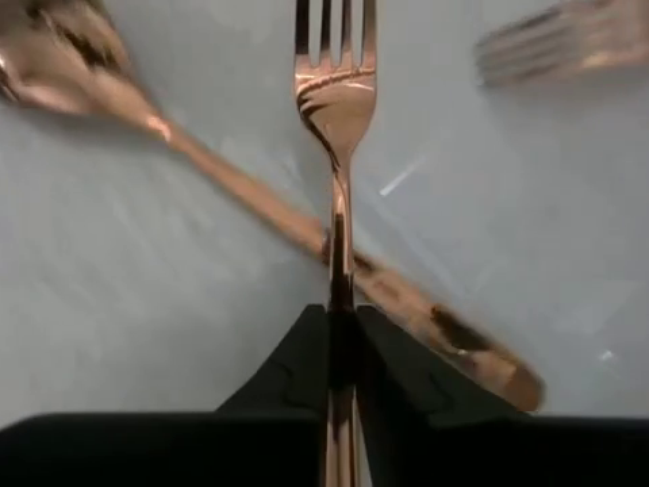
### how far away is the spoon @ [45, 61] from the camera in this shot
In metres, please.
It's 0.119m away.

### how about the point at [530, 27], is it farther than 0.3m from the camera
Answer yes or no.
no

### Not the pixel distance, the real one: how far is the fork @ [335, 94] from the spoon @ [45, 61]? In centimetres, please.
Around 8.3cm, point to point.

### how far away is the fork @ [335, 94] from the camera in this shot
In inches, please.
Somewhere near 4.6in.

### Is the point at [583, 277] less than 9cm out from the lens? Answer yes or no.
no

